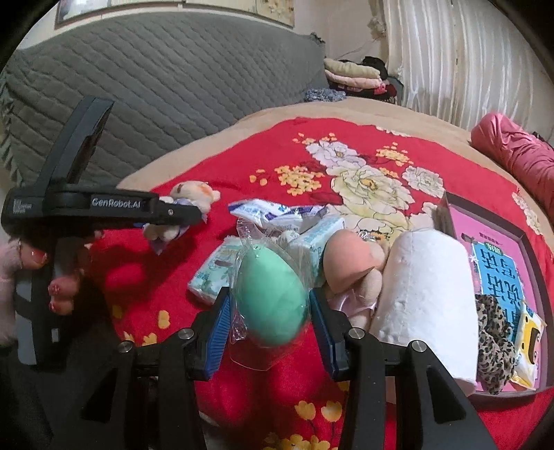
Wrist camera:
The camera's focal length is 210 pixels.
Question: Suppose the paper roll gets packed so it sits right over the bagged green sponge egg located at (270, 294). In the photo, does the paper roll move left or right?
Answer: Left.

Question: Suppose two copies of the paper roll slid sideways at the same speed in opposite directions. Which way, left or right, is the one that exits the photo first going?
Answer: Right.

